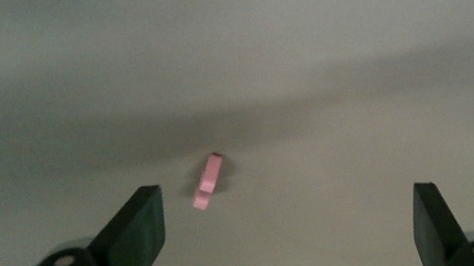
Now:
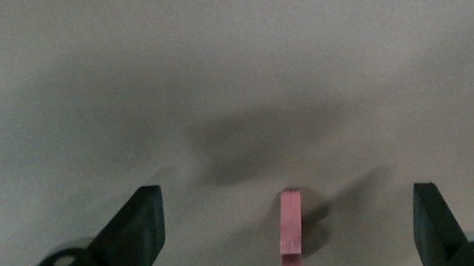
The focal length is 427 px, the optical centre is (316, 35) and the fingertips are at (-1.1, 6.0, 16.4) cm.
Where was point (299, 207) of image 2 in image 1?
[220, 164]
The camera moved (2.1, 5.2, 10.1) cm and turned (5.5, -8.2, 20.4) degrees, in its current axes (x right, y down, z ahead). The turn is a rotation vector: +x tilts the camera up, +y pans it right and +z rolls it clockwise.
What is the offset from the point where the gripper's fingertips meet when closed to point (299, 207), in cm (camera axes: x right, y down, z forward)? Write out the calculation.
In image 1: (220, 164)
Lens distortion: small
Corrected for the turn = (220, 164) rotated by (-5.5, 8.2, -20.4) degrees = (338, 223)
Shift in x = 338 - 299 = 39 px
Pixels from centre = 338 - 316 = 22 px
Depth = (focal length × move right - pixels from centre × move ahead) / shift = (427 × 2.1 - 22 × 10.1) / 39 = (896.7 - 222.2) / 39 = 674.5 / 39 = 17.3 cm
Right of the camera = (x - centre x) × depth / focal length = (299 - 316) × 17.3 / 427 = -0.7 cm
Down from the camera = (y - centre y) × depth / focal length = (207 - 35) × 17.3 / 427 = 7.0 cm
From the fingertips = (right, down, depth) - fingertips = (-0.7, 7.0, 17.3) - (-1.1, 6.0, 16.4) = (0.4, 1.0, 0.9) cm
Would closing now pinch that exact spot? maybe
